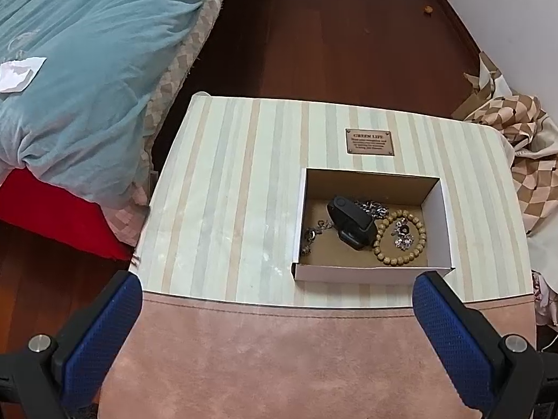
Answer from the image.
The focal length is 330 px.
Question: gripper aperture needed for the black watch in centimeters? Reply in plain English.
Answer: Something like 7.5cm.

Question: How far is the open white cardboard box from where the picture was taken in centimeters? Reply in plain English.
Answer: Roughly 35.0cm from the viewpoint.

